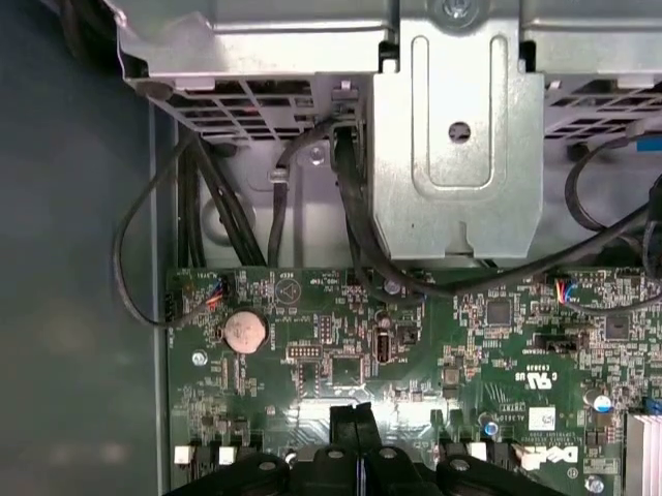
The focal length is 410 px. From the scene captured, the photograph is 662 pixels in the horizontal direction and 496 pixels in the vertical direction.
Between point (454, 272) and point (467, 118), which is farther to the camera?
point (454, 272)

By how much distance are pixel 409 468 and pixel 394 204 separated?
0.069m

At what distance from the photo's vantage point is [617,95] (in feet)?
0.444

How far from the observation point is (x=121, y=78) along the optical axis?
0.164m

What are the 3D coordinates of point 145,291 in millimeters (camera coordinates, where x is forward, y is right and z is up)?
(184, -82, -18)

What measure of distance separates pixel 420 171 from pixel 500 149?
0.076 feet

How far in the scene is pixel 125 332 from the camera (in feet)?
0.550

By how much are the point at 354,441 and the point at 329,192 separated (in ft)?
0.413

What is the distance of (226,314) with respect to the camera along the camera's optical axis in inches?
7.90

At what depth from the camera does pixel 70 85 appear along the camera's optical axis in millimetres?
133

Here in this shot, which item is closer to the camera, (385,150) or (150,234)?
(385,150)

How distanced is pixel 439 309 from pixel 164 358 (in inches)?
5.38

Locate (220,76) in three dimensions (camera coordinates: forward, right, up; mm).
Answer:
(120, -32, 52)

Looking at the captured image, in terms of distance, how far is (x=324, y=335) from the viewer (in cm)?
20.1

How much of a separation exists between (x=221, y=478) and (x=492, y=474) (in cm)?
6.5

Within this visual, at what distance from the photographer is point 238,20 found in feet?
0.379

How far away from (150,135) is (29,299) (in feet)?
0.330

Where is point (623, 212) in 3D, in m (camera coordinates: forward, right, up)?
(0.210, 0.152, 0.021)

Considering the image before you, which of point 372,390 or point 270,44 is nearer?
point 270,44

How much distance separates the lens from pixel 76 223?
0.443 feet

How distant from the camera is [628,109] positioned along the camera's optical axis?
0.495 ft
